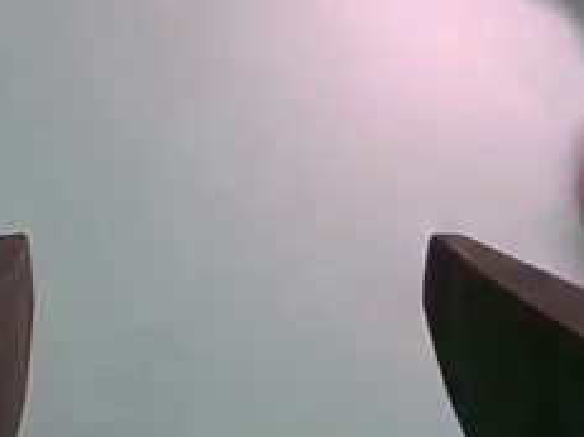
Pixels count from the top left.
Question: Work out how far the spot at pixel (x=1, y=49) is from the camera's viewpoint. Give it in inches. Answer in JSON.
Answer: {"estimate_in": 8.4}

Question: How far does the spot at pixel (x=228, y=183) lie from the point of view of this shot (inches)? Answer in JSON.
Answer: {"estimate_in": 9.1}

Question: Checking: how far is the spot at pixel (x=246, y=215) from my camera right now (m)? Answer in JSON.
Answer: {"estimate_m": 0.229}

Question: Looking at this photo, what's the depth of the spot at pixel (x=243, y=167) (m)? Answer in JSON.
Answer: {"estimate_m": 0.236}

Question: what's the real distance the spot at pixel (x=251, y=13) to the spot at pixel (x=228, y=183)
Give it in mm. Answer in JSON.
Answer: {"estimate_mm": 69}

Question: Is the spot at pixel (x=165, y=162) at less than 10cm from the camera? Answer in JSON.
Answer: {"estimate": false}

